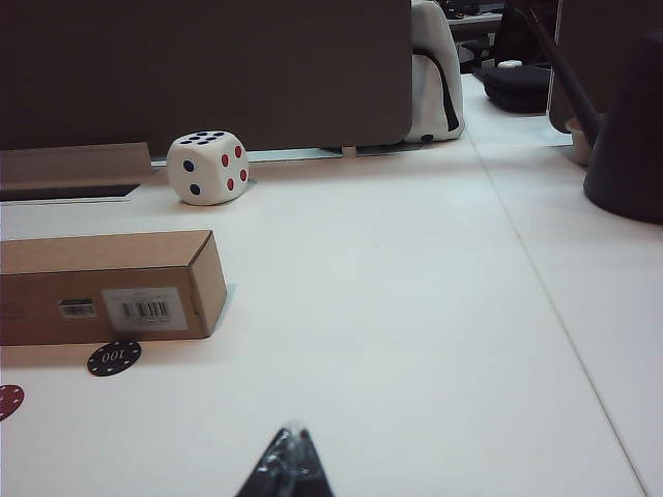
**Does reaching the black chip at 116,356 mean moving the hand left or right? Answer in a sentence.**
The side of the gripper that the black chip at 116,356 is on is the left.

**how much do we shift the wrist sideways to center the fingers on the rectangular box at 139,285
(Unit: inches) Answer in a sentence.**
For the fingers to line up with the rectangular box, the hand should shift 5.7 inches left.

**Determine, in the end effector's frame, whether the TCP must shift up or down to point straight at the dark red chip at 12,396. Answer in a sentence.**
In the gripper frame, the vertical direction toward the dark red chip at 12,396 is down.

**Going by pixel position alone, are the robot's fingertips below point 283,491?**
No.

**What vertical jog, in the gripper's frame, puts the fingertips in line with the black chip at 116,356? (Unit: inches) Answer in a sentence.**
For the arm to point straight at the black chip at 116,356, its up/down shift in the gripper's own frame is 7.1 inches down.

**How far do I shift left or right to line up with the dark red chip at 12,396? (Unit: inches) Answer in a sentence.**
Compared with the fingertips, the dark red chip at 12,396 sits off to the side by 8.9 inches left.

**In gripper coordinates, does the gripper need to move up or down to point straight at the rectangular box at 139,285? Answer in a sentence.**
In gripper coordinates, the vertical direction toward the rectangular box at 139,285 is down.

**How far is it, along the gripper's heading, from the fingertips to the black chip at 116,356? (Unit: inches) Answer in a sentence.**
Moving straight along its axis, the tool tip reaches the level of the black chip at 116,356 after 7.9 inches.

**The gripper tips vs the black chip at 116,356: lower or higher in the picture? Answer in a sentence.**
In the picture, the gripper tips appear lower than the black chip at 116,356.

